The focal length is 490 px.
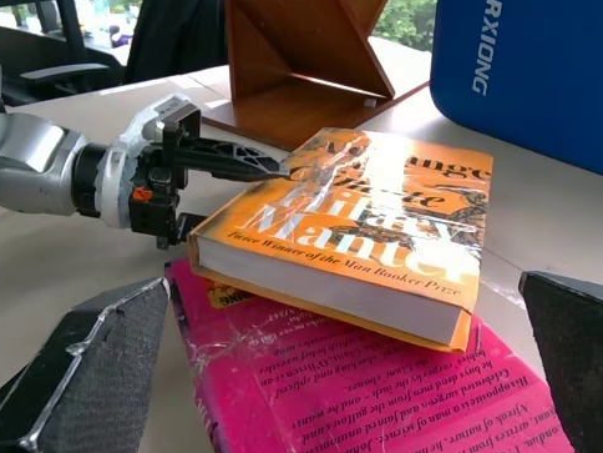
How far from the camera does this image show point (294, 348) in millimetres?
253

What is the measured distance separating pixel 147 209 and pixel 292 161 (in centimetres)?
11.3

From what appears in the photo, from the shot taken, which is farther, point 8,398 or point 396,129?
point 396,129

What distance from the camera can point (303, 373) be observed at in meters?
0.24

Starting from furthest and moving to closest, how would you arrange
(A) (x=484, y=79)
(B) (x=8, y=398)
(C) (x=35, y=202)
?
(A) (x=484, y=79) > (C) (x=35, y=202) > (B) (x=8, y=398)

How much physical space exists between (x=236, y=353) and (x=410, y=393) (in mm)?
89

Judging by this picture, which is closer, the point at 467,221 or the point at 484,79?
the point at 467,221

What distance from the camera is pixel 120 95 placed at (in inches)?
27.26

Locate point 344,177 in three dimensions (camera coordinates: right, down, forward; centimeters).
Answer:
(3.0, -3.4, 35.0)

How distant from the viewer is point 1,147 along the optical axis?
0.30 metres

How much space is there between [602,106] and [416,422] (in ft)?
1.16

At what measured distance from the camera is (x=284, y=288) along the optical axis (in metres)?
0.27

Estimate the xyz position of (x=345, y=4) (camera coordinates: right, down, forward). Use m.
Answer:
(0.041, -0.208, 0.463)

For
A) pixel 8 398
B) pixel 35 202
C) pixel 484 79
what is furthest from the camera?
pixel 484 79

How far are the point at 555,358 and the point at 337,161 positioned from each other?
0.965 ft

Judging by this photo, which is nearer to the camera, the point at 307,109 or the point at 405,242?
the point at 405,242

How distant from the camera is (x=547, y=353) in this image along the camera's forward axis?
92 millimetres

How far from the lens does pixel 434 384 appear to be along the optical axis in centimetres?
23.2

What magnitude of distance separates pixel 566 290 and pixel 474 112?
462 mm

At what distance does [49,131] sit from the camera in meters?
0.33

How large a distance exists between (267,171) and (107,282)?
0.15 m

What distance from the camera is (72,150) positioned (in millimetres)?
326

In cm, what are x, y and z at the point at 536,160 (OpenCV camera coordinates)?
(23.9, -6.7, 50.2)
